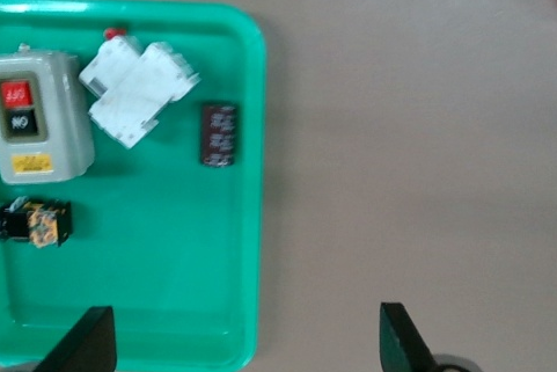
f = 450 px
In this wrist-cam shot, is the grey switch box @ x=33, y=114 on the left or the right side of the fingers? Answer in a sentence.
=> I'd say left.
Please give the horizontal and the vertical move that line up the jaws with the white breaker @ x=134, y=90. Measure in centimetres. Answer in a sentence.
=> The move is 9.9 cm to the left and 8.6 cm up.
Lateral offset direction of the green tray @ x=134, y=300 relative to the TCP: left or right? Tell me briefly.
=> Left, as far as I can tell.
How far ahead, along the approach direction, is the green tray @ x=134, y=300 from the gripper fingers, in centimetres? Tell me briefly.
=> 25.7 cm from the fingertips.
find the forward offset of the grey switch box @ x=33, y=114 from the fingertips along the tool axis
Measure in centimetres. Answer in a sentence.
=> The grey switch box @ x=33, y=114 is 17.2 cm ahead.
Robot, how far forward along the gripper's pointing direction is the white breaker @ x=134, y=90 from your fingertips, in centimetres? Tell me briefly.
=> 18.5 cm more.
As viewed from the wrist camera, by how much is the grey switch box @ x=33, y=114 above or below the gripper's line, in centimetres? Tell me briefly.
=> Estimate: 6.9 cm up.
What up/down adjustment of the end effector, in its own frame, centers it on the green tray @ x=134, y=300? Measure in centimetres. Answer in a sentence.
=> In gripper coordinates, the vertical correction needed to align with the green tray @ x=134, y=300 is 11.3 cm down.
